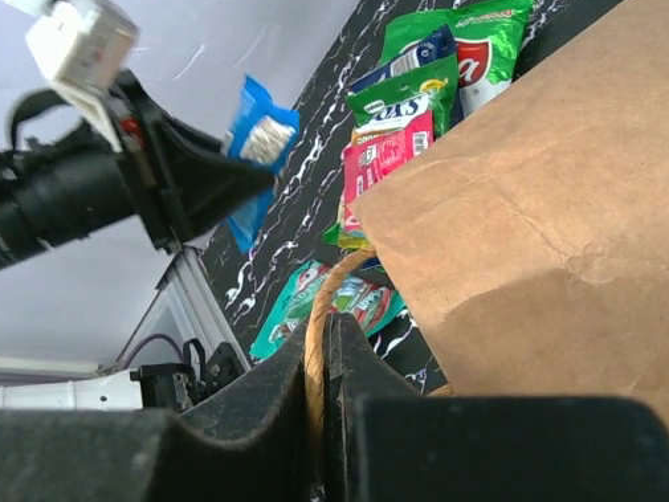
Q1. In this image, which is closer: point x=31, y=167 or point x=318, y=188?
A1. point x=31, y=167

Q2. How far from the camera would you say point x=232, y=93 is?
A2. 726 millimetres

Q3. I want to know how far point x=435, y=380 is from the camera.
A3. 483 millimetres

